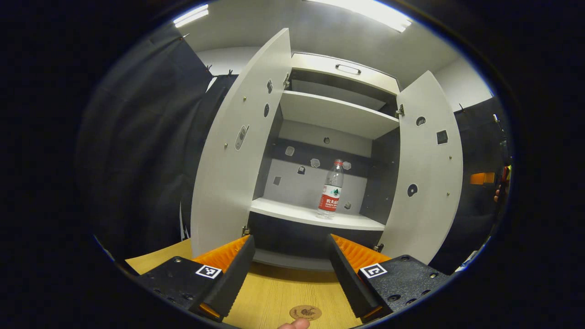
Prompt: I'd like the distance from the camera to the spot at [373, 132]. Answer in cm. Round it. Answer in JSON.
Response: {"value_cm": 59}

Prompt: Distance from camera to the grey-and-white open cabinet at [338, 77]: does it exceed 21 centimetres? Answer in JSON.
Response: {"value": true}

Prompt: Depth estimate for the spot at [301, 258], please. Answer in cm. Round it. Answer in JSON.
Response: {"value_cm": 44}

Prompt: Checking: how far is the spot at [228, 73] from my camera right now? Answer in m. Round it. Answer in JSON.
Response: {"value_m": 0.97}

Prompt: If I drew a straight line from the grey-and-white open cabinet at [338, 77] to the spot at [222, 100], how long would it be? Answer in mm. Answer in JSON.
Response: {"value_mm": 848}

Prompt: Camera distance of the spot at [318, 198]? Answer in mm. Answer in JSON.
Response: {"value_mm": 671}

